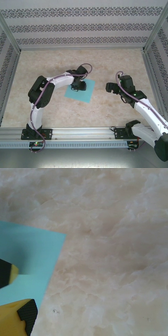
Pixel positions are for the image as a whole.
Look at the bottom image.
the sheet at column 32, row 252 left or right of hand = left
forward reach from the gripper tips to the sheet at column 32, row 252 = 19 cm
